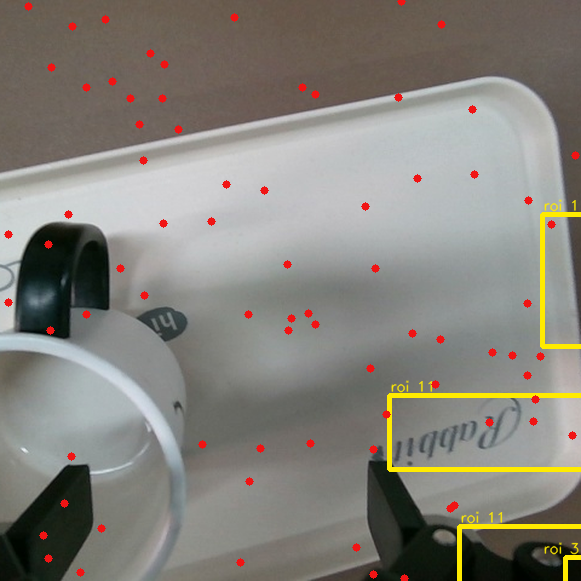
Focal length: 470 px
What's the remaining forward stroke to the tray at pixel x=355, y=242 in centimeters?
6.6
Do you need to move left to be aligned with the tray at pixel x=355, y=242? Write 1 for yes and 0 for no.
0
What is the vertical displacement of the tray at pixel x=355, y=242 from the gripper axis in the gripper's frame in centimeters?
8.2 up
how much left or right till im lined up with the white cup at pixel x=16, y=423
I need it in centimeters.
10.3 to the left
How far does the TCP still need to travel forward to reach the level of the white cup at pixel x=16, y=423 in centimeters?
5.1
